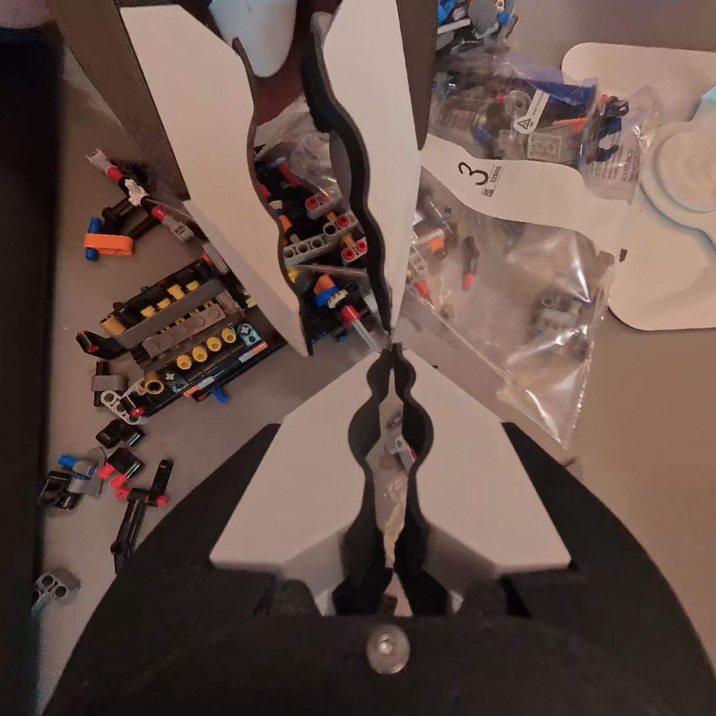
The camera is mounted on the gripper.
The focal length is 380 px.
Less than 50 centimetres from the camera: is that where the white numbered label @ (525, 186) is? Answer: yes
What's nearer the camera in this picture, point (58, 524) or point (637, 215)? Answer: Looks like point (58, 524).
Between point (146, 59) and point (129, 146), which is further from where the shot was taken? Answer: The more distant is point (129, 146).
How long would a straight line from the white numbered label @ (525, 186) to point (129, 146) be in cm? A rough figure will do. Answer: I get 24 centimetres.
